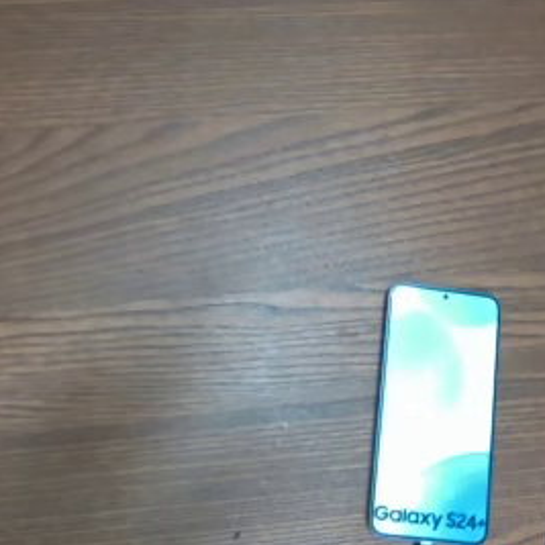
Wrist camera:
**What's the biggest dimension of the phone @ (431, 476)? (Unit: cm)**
15.6

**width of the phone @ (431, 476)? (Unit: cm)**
7.4

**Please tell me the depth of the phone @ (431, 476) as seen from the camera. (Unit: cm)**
41.3

